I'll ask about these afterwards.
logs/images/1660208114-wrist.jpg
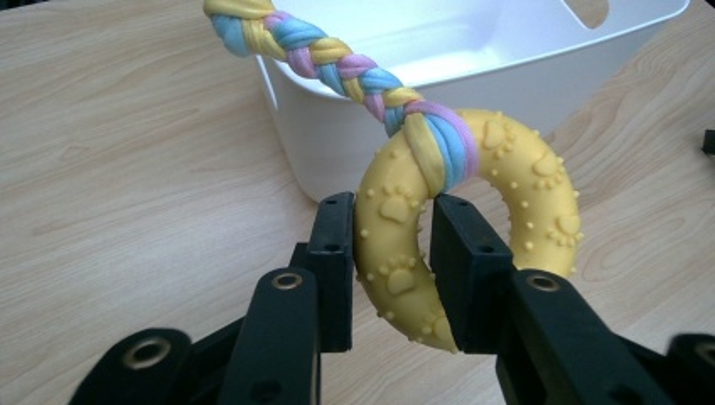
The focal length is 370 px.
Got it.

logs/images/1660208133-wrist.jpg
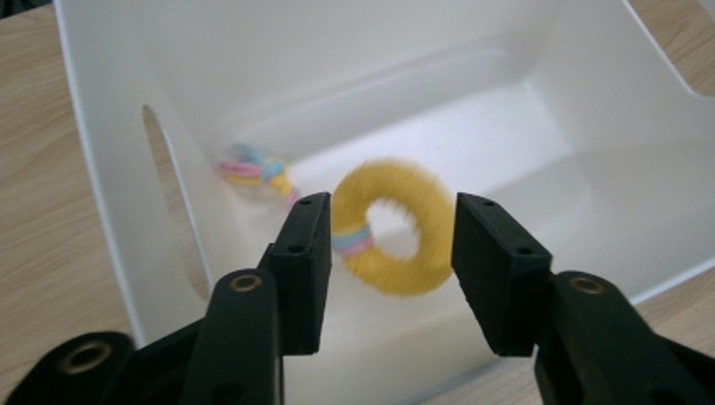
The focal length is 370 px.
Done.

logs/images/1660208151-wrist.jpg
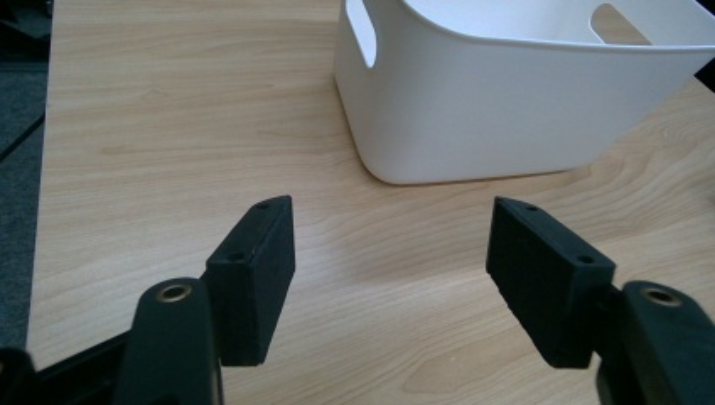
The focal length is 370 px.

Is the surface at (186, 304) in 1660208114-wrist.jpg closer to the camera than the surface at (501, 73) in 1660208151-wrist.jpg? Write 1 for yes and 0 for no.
0
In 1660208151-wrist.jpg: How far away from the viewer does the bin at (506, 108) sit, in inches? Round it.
10 inches
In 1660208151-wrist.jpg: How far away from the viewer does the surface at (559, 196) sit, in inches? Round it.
14 inches
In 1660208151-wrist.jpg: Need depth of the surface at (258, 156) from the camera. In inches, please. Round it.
12 inches
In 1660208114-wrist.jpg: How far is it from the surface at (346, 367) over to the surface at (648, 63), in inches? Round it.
18 inches
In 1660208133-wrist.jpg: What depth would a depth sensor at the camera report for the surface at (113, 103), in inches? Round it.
5 inches
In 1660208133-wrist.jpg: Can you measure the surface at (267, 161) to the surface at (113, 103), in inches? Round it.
5 inches
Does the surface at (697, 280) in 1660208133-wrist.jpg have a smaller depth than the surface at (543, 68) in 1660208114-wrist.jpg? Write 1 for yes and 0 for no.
0
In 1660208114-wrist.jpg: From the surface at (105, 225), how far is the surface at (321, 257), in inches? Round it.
11 inches
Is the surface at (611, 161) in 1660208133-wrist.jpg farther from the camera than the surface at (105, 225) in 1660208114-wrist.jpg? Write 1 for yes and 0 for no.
0
